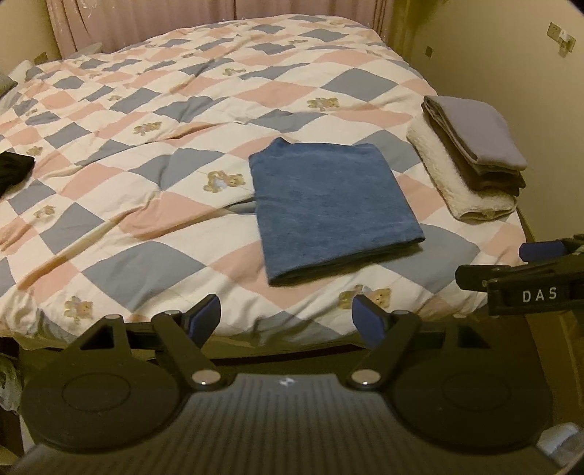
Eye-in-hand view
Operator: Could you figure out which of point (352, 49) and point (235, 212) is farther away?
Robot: Point (352, 49).
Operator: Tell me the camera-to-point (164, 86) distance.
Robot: About 0.700 m.
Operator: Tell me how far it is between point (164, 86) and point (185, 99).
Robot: About 0.132 m.
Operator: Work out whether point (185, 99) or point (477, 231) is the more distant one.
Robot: Point (185, 99).
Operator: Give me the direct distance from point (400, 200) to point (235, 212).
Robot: About 0.276 m.
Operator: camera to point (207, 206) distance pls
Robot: About 0.450 m.
